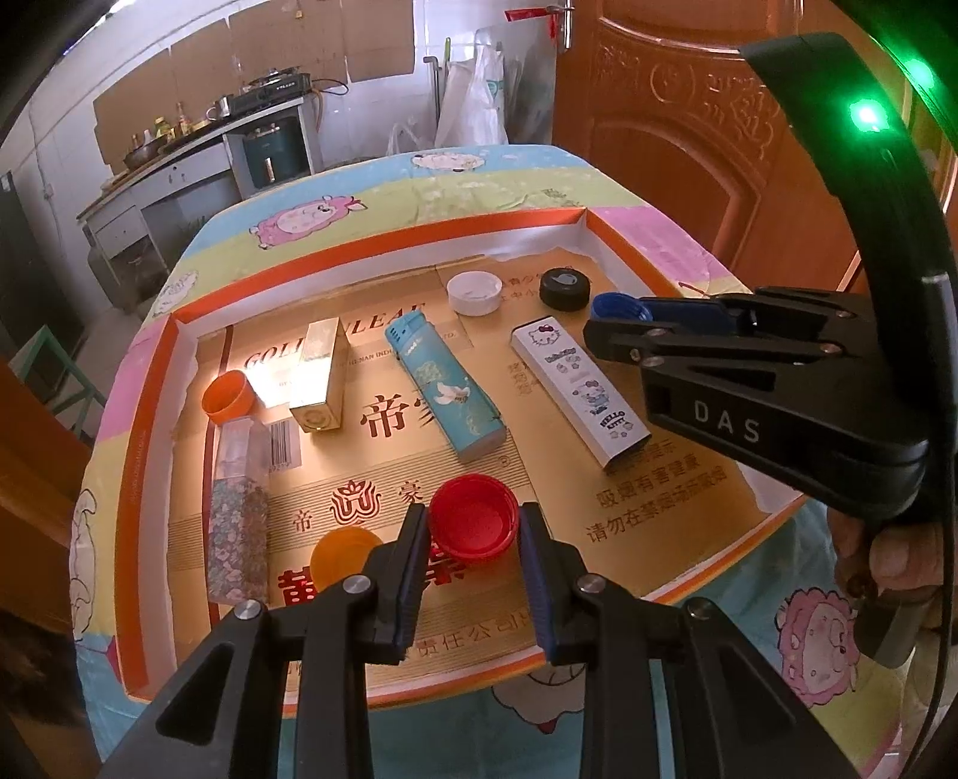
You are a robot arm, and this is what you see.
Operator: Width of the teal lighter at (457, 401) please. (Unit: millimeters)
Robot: Close to 21 millimeters.
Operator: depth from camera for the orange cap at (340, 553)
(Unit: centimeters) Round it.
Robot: The orange cap at (340, 553) sits about 12 centimeters away.
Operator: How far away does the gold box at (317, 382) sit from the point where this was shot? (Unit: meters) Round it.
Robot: Depth: 0.15 meters.
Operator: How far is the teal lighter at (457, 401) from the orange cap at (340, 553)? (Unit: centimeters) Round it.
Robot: I'd say 8 centimeters.
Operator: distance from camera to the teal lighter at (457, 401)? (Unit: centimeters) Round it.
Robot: Close to 15 centimeters.
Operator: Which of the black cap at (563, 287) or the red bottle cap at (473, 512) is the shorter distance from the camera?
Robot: I'd say the red bottle cap.
